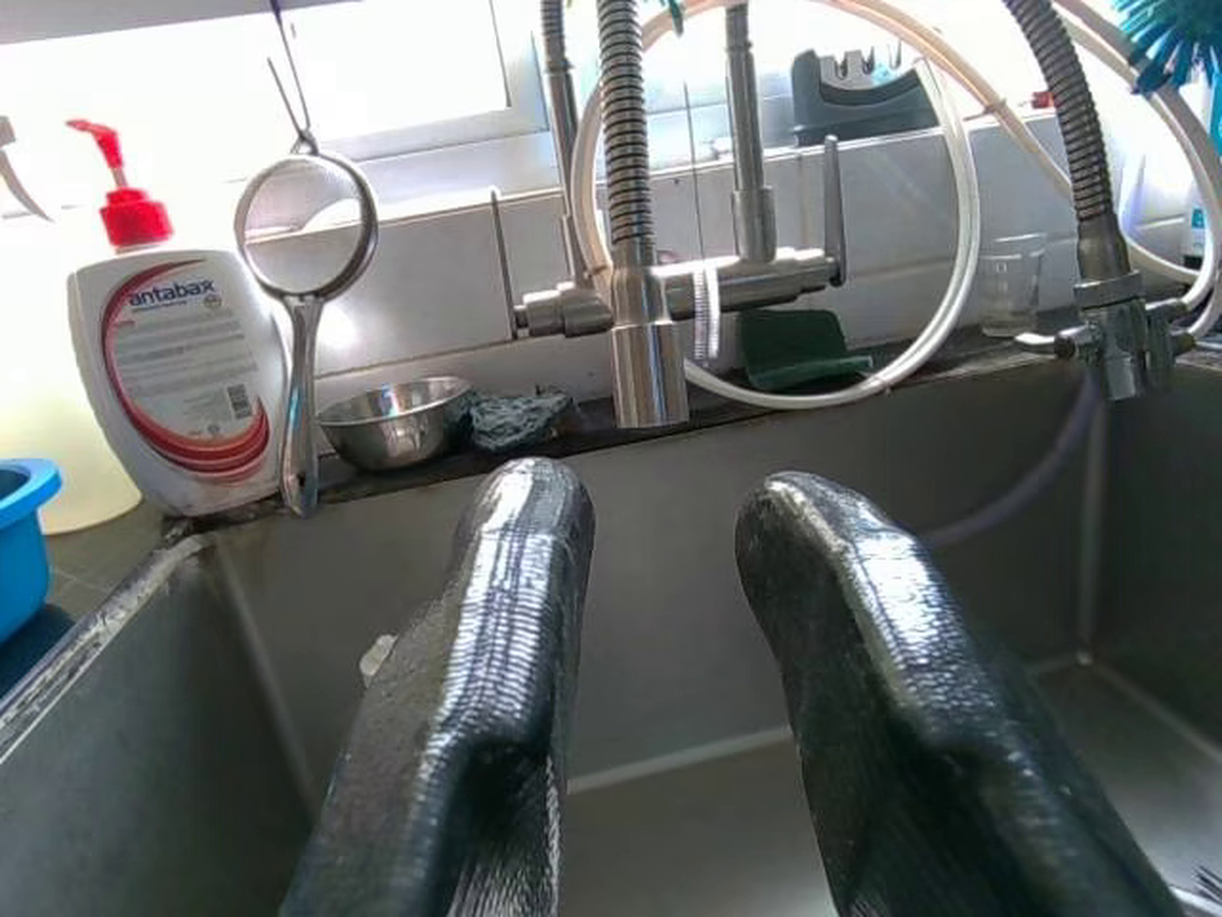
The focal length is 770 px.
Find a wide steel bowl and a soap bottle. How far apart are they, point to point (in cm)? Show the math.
Wide steel bowl: at (388, 428), depth ≈ 40.8 cm
Soap bottle: at (176, 339), depth ≈ 38.1 cm
Offset across the image ≈ 10.7 cm
Depth offset = 40.8 - 38.1 = 2.7 cm
Straight-line distance = sqrt(offset across the image^2 + depth offset^2) = sqrt(10.7^2 + 2.7^2) = 11.0 cm
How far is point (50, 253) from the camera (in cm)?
38.2
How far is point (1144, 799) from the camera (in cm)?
42.8
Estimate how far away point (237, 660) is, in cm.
40.3
